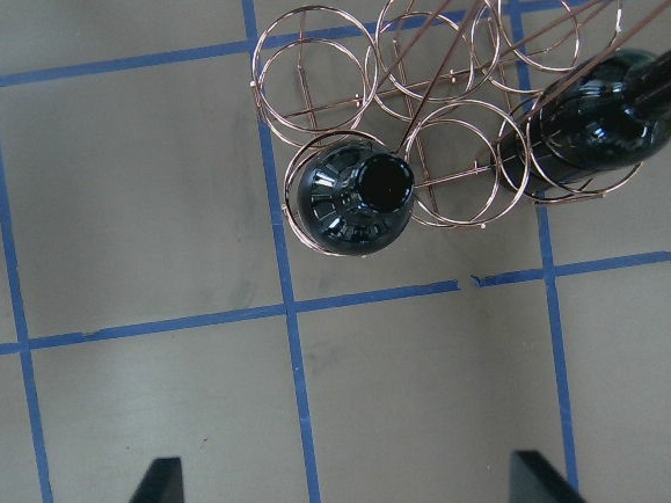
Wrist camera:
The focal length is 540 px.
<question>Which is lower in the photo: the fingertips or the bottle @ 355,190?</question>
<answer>the fingertips</answer>
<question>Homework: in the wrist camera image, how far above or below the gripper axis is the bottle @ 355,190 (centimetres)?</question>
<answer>up: 8.6</answer>
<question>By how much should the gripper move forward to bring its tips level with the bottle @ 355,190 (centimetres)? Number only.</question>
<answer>8.3</answer>
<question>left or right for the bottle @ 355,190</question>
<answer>right</answer>
